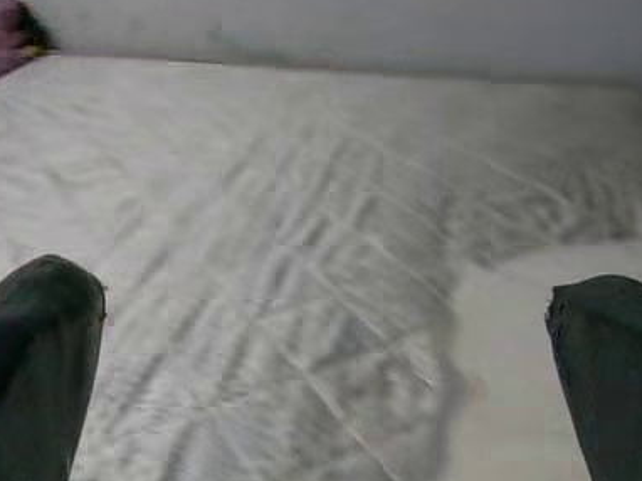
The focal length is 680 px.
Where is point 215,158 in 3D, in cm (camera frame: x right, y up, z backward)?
(-15.9, 12.3, -103.4)

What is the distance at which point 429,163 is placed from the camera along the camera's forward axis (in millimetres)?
1019

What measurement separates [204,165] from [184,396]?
1.583ft

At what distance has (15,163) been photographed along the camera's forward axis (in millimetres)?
1030

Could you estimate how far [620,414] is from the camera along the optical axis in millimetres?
86

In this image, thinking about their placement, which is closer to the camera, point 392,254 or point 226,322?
point 226,322

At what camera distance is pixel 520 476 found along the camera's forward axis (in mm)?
373

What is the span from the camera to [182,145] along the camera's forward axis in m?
1.079

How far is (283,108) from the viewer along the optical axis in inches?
47.73

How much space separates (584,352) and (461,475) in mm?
335

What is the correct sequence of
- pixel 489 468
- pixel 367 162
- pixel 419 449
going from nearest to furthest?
1. pixel 489 468
2. pixel 419 449
3. pixel 367 162

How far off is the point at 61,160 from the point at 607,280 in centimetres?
104.6

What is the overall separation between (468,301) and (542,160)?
49.6cm

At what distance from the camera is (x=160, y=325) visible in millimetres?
693

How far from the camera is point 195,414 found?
0.589m

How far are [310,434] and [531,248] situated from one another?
0.393 m

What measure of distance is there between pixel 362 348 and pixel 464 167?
1.420ft

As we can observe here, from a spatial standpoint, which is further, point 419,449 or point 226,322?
point 226,322

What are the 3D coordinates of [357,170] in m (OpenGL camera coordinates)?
(0.051, 0.100, -0.999)

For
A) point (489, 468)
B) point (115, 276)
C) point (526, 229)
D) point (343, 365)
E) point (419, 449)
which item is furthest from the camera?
point (526, 229)

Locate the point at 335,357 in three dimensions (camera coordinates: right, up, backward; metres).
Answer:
(0.014, -0.113, -0.658)

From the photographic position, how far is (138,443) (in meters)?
0.561
